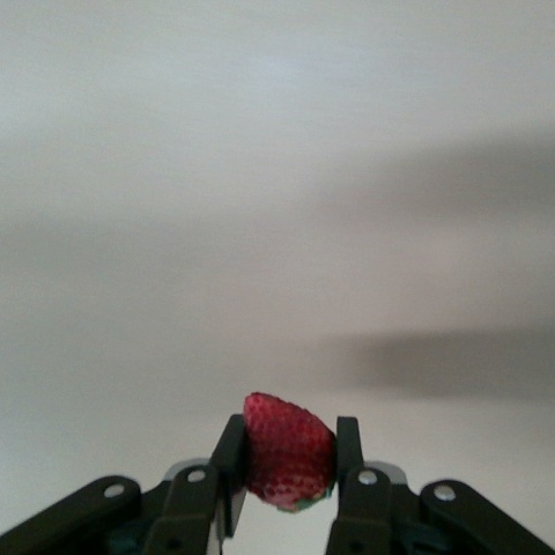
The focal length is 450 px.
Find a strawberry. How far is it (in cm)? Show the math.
Pixel: (290, 442)
Edge pixels: (289, 402), (289, 511)
Size in pixels = 511 - 402 = 109 px
Real size ≈ 3.3 cm
Distance from the camera = focal length · real size / size in pixels = 450 · 3.3 / 109 = 13.6 cm
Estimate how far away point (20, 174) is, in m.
0.242
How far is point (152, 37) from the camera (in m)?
0.202
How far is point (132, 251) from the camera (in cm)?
24.0
